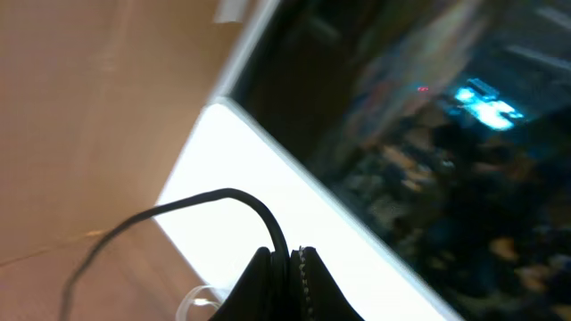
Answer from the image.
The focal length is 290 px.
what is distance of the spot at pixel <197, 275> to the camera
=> 70.6 cm
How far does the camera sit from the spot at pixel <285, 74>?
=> 72.2 cm
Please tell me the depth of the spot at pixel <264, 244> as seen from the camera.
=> 60.6 cm
